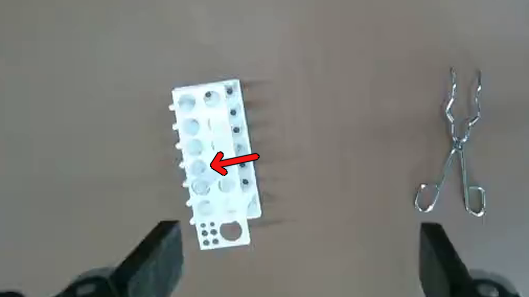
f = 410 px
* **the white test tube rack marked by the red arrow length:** 22.2 centimeters.
